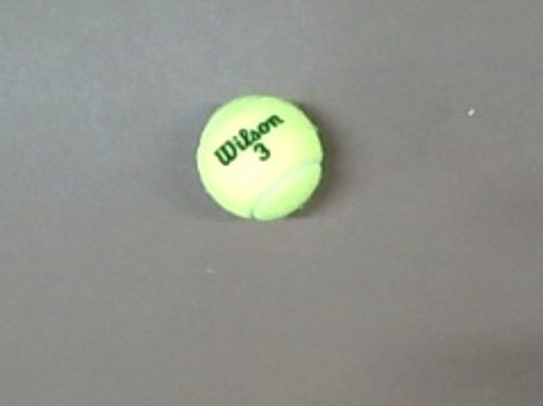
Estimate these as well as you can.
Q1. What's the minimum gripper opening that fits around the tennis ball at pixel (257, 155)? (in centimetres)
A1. 6.6 centimetres

